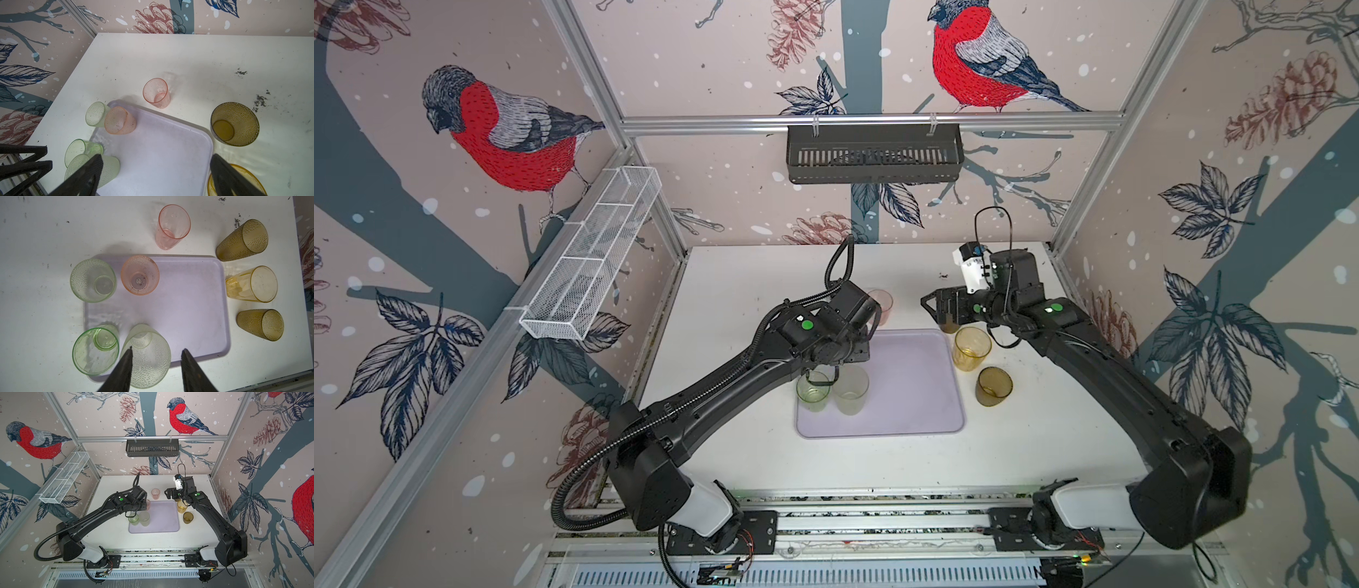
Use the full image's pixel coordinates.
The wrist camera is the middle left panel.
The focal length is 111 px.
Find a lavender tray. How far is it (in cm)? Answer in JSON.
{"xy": [187, 306], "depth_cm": 31.0}
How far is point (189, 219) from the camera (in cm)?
24.5
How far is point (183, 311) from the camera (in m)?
0.307
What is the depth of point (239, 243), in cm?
25.9
